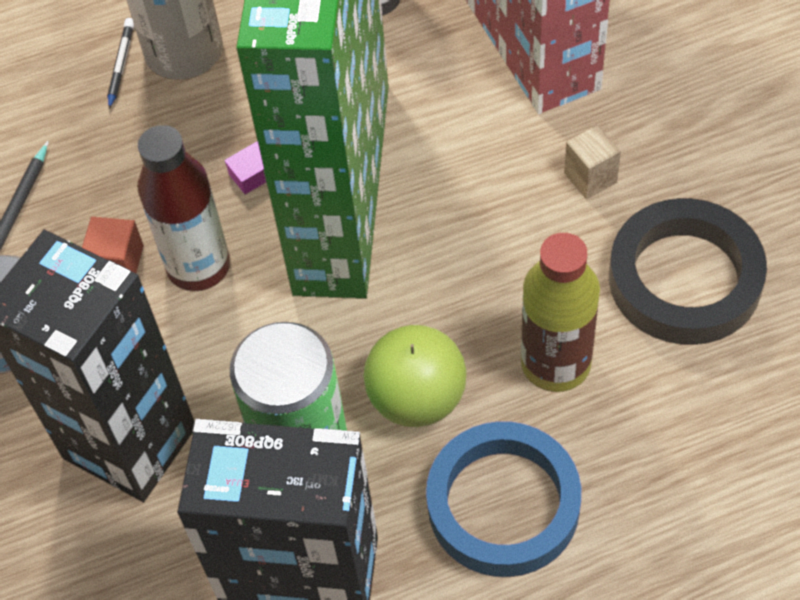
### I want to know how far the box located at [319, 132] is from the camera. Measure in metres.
approx. 0.935m

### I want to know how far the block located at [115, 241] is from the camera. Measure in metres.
approx. 1.101m

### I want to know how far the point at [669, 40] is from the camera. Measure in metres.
approx. 1.217m

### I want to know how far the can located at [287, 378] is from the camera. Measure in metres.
approx. 0.937m

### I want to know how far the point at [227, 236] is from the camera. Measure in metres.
approx. 1.142m

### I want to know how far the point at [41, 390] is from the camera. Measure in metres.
approx. 0.940m

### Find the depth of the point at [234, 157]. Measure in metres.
approx. 1.158m

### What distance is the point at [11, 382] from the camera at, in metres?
approx. 1.087m

